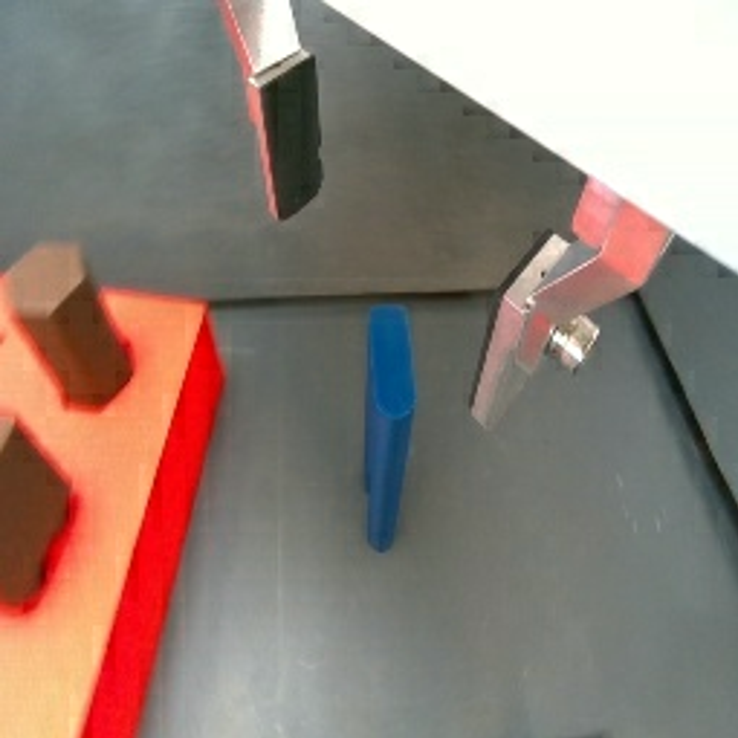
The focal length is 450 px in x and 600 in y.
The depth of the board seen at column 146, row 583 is 196 mm.
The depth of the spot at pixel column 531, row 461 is 266 mm.
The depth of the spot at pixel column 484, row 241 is 310 mm.
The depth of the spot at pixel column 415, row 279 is 310 mm.
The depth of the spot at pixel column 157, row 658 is 209 mm.
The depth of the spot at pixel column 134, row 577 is 185 mm.
